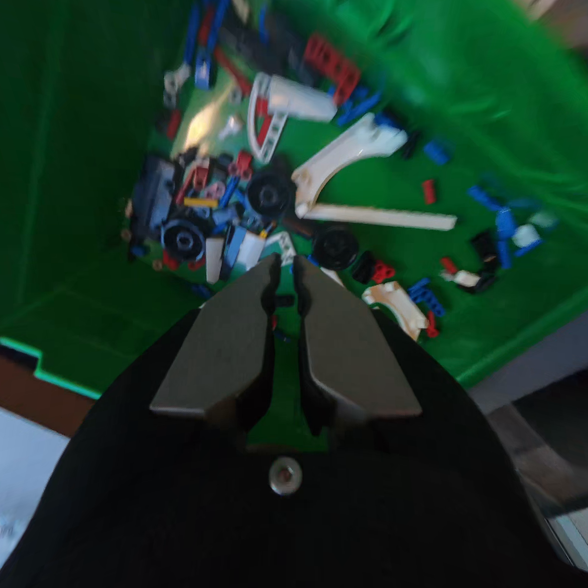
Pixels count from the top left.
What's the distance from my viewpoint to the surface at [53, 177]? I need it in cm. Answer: 12 centimeters
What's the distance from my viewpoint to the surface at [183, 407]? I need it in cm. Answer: 7 centimeters
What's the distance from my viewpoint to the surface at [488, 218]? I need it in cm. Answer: 19 centimeters
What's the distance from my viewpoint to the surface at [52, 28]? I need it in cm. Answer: 8 centimeters
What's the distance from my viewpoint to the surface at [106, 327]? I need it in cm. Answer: 17 centimeters
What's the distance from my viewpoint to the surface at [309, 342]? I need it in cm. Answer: 8 centimeters
